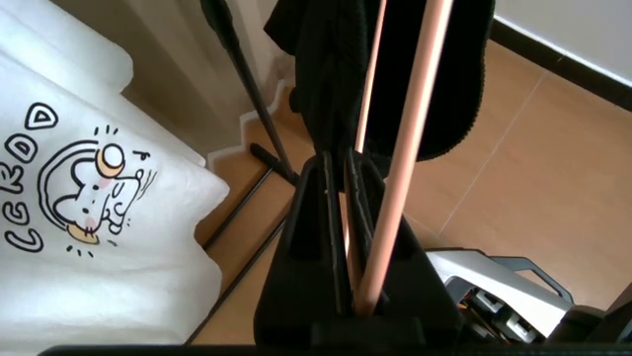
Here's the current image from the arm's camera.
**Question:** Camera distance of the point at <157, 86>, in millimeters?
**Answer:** Roughly 773 millimeters from the viewpoint.

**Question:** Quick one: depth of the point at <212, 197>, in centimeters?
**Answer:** It's 81.8 centimeters away.

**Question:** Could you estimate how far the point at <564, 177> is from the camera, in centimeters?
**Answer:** It's about 115.8 centimeters away.

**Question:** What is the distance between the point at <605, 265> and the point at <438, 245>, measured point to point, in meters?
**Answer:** That's roughly 0.540 meters.

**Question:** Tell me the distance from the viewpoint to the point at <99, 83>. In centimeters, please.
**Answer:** 49.4 centimeters from the camera.

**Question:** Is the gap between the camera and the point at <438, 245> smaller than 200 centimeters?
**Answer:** Yes

